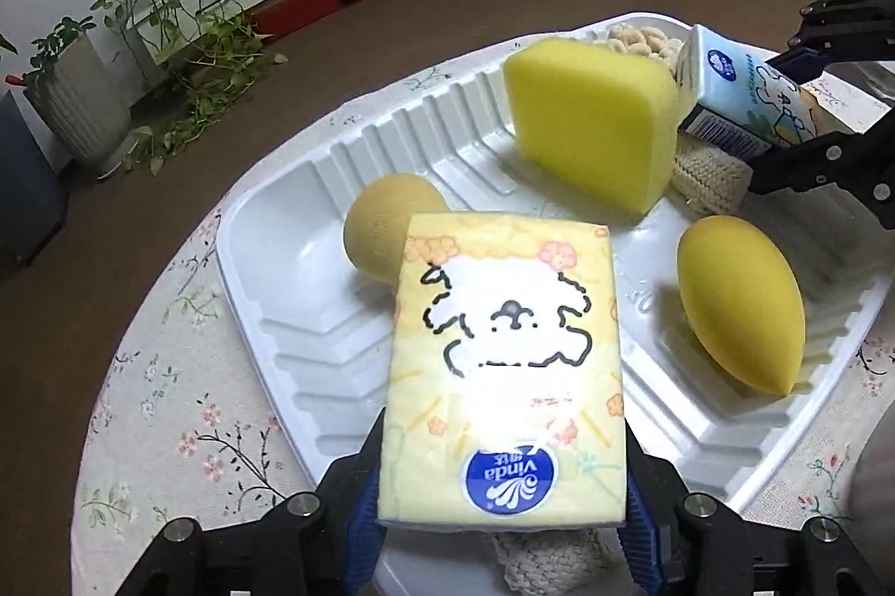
Reading the image line by line, starting at the top like a page of text, which of the yellow tissue packet at x=504, y=426 or the yellow egg-shaped sponge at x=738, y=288 comes earlier?
Answer:
The yellow egg-shaped sponge.
Imagine a barrier running down the left edge of the frame. Which would be nearer to it sideways, the yellow tissue packet at x=504, y=426 or the yellow egg-shaped sponge?
Answer:
The yellow tissue packet.
Suppose the yellow egg-shaped sponge gets nudged to the right in the picture; would it end up more centred?
Answer:
No.
